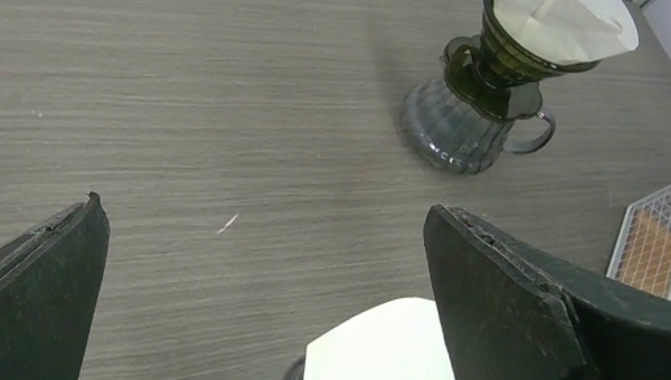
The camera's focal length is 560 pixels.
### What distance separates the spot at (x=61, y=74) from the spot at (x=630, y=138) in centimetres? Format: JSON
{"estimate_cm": 64.5}

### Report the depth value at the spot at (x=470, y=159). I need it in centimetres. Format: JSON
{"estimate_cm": 55.1}

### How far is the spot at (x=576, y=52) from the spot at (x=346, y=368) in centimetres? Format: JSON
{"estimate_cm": 32.5}

